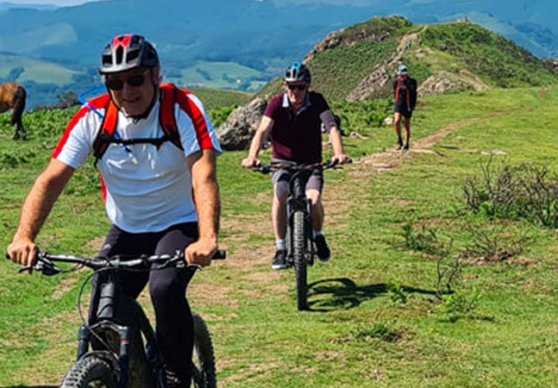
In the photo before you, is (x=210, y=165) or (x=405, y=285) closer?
(x=210, y=165)

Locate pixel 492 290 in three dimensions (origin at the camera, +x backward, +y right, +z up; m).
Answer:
(-14.41, 2.95, -1.33)

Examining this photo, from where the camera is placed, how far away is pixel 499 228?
18.7 meters

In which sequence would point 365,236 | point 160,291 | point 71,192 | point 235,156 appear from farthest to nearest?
point 235,156 > point 71,192 > point 365,236 > point 160,291

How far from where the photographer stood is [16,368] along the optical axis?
39.4ft

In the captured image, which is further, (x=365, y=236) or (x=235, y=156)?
(x=235, y=156)

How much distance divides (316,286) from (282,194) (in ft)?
6.02

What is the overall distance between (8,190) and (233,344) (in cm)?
1381

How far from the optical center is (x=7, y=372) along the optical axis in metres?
11.8

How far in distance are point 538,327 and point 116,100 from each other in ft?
24.2

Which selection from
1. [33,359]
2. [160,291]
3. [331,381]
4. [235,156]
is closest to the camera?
[160,291]

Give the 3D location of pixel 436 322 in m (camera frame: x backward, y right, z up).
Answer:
(-12.64, 1.92, -1.57)

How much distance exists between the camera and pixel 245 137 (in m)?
31.5

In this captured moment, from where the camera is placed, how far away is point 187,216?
267 inches

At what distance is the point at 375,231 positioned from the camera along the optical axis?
1934cm

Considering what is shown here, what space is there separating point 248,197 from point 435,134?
13.5 metres

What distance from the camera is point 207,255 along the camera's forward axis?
6.04 m

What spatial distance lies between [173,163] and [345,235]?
12469 millimetres

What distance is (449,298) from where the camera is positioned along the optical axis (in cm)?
1346

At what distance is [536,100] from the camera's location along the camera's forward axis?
48.5 m

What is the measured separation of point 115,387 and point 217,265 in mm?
11044

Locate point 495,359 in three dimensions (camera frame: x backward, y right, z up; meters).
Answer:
(-10.84, 2.26, -1.72)
